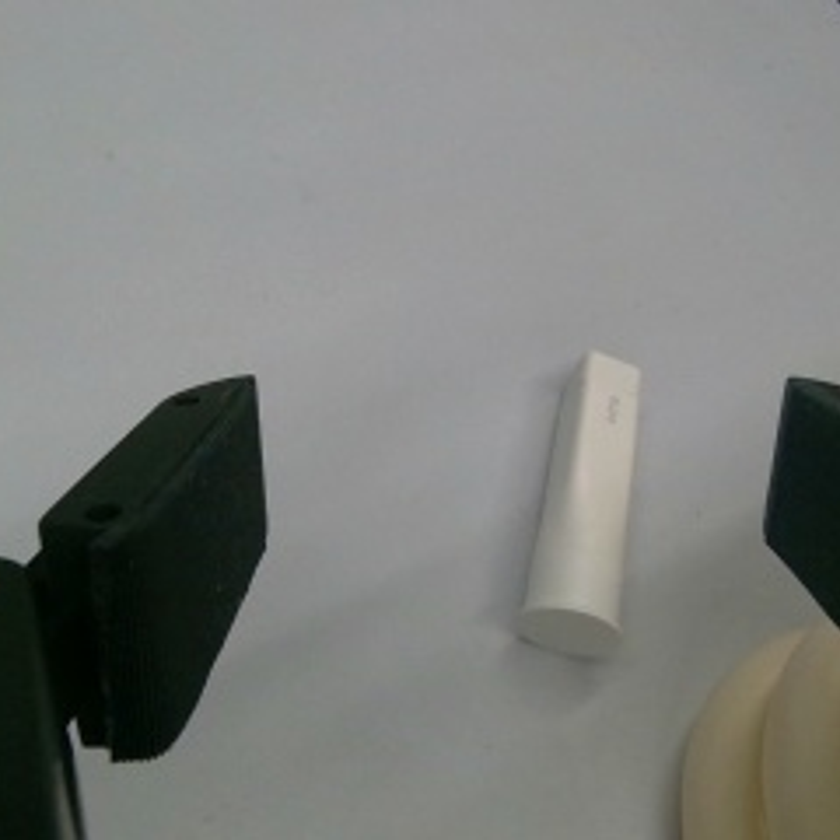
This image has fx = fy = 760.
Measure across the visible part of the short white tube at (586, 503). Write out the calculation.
Real size ≈ 2.4 cm
Edges: (542, 495), (628, 512)
Size in pixels = √((628 − 542)² + (512 − 495)²) = 88 px
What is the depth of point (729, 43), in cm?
41.6
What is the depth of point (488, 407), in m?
0.237
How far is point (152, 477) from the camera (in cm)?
7.6
